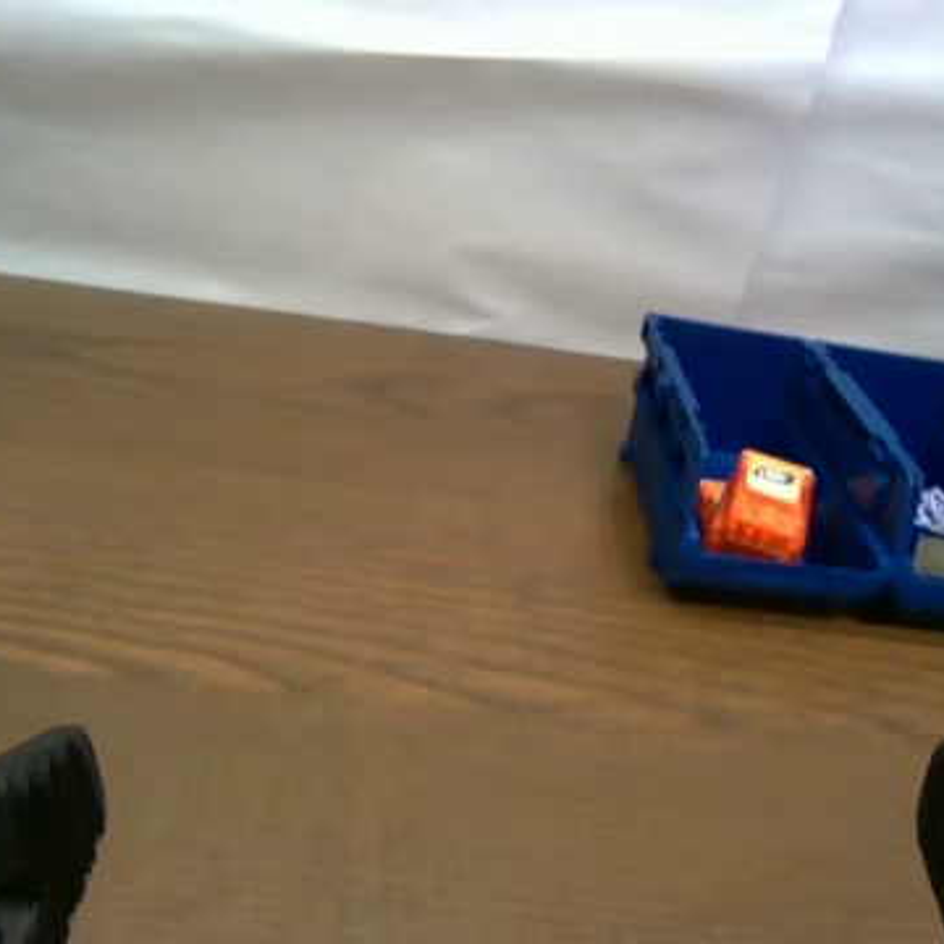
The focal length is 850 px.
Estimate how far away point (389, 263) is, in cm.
58.3
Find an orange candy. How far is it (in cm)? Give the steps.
Pixel: (759, 525)
Endpoints: (722, 499), (810, 513)
Size in pixels = sqrt((810 - 722)^2 + (513 - 499)^2) = 89 px
True size ≈ 4.0 cm
Depth = focal length * true size / size in pixels = 850 * 4.0 / 89 = 38.2 cm
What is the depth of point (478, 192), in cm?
55.6
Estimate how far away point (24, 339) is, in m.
0.511
